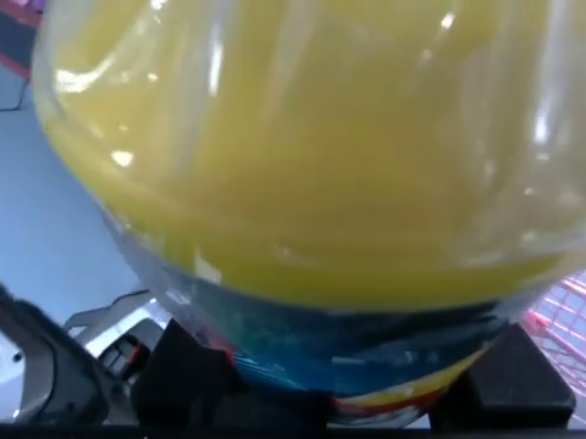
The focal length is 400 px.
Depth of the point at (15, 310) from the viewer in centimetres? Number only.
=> 38.3
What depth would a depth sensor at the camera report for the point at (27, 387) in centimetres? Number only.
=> 36.2
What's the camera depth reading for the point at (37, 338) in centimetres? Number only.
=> 38.2
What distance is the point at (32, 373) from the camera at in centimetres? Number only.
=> 36.7
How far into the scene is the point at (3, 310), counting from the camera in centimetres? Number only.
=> 38.7
